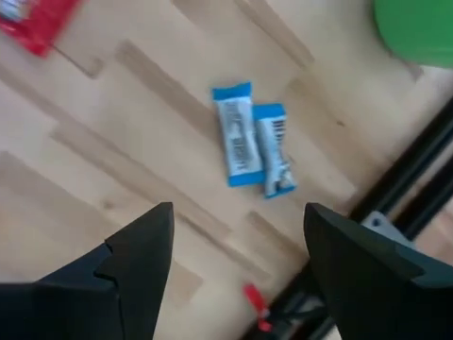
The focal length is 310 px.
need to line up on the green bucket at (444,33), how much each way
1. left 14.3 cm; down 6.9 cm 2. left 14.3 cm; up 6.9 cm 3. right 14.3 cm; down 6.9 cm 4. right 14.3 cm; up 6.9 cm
4

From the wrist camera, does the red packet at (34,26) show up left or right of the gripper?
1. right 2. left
2

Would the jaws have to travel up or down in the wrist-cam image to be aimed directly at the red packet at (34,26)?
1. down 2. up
2

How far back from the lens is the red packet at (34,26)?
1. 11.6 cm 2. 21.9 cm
2

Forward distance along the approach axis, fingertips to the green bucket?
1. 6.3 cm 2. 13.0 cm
2

